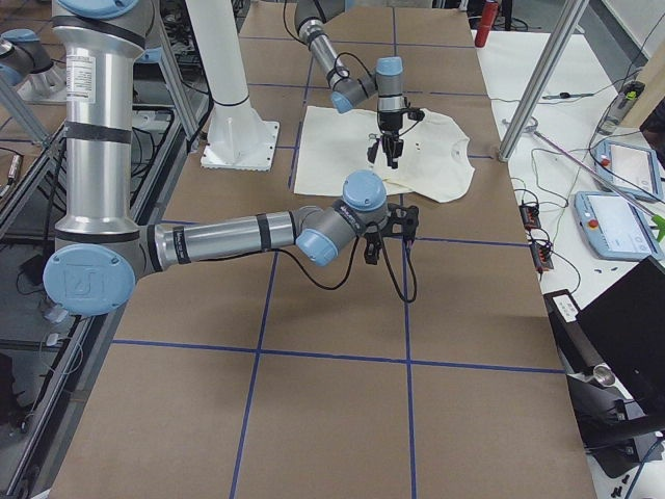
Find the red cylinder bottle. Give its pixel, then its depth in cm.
(488, 17), 198.8 cm
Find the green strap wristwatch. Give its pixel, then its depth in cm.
(562, 95), 187.0 cm
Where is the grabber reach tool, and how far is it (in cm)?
(659, 224), 131.3 cm
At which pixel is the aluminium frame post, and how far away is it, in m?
(572, 18), 1.011 m
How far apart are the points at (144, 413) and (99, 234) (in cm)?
58.0
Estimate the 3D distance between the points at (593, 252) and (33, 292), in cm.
250.1
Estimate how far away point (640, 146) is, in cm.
166.6
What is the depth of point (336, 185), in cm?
137.0
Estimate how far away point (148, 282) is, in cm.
114.3
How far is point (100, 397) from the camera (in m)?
0.958
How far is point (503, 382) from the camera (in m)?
0.980
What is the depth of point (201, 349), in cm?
102.4
